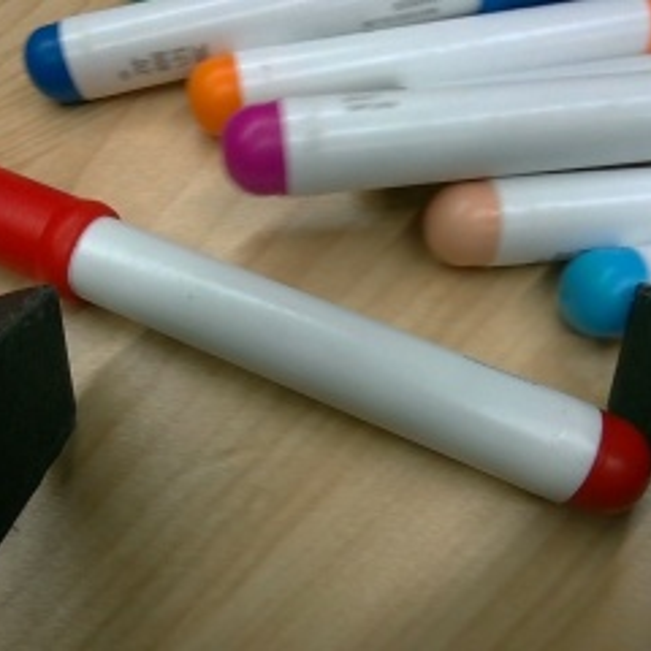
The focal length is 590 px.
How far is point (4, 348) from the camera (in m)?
0.07
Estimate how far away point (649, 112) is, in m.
0.09
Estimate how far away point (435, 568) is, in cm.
8.8
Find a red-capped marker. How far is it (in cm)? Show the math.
Location: (267, 326)
Edge pixels: (234, 361), (267, 281)
Apparent size = sqrt((267 - 234)^2 + (361 - 281)^2) = 87 px
True size: about 1.3 cm
Distance from the camera = focal length * true size / apparent size = 590 * 1.3 / 87 = 8.8 cm
